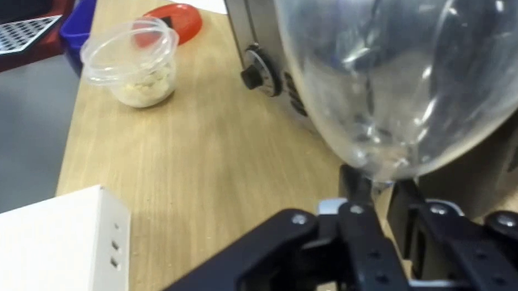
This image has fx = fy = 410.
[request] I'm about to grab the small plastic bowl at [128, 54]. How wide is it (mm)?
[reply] 89 mm
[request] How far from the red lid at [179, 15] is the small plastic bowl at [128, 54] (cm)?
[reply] 13.6 cm
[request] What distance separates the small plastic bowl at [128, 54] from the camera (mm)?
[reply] 438 mm
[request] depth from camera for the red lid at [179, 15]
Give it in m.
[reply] 0.549 m
